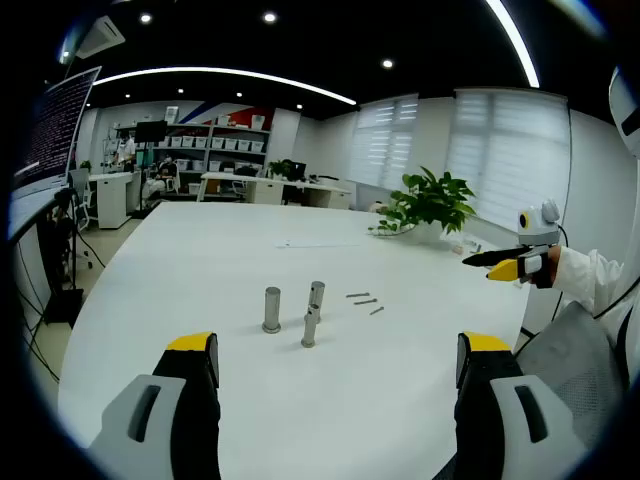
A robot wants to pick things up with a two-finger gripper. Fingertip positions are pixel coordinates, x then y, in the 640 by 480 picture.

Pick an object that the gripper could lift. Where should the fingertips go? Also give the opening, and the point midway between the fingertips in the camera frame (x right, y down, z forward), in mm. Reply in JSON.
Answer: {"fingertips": [[257, 306], [286, 308]], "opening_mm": 43, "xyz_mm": [-88, 93, 290]}

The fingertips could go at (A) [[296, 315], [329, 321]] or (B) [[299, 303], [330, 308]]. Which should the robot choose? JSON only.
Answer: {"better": "B", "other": "misses"}

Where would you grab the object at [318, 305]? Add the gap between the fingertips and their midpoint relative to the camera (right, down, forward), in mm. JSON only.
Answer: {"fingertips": [[300, 303], [327, 309]], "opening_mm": 39, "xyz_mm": [-25, 84, 277]}

